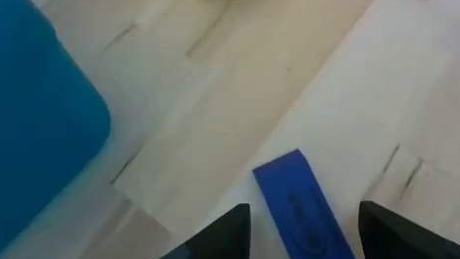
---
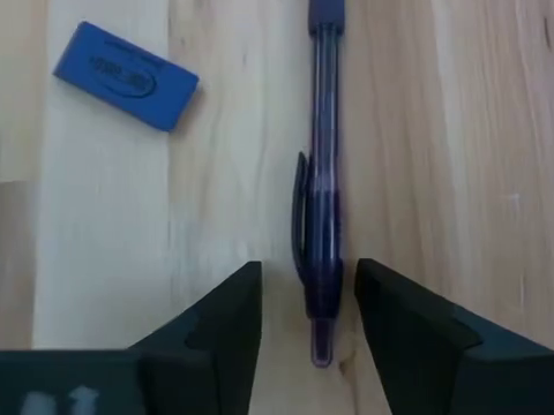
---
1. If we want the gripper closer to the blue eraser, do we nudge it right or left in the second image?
left
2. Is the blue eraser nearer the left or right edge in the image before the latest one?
right
